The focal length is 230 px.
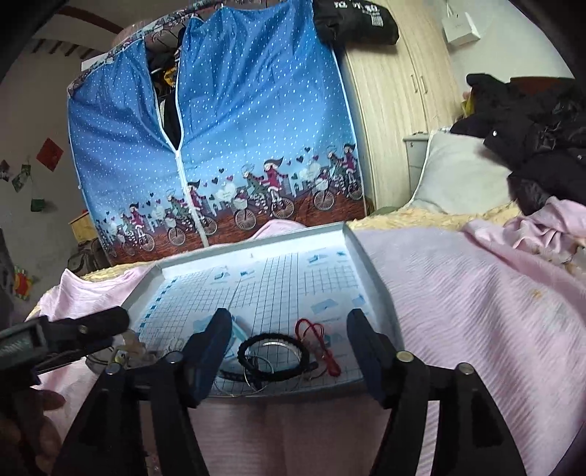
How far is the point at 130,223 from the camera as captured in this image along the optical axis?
0.963 metres

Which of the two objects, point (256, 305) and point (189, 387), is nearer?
point (189, 387)

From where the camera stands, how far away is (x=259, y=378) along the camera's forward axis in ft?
0.474

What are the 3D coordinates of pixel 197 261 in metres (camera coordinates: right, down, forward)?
(-0.161, 0.010, 0.372)

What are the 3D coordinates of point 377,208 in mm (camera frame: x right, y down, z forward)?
(439, -232, 1044)

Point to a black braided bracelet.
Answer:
[273,352]

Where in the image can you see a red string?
(322, 342)

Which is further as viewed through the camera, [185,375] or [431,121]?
[431,121]

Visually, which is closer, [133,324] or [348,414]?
[348,414]

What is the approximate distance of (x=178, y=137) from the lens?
0.827 metres

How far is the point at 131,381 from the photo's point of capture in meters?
0.060

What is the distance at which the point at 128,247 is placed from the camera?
3.357ft

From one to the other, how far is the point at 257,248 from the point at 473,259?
0.311 metres

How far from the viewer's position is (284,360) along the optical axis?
0.526 ft

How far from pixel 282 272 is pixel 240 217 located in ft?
2.351

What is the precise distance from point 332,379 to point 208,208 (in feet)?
3.057

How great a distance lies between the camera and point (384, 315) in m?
0.175

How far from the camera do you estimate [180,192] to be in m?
0.903

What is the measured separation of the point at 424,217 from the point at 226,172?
2.487 ft
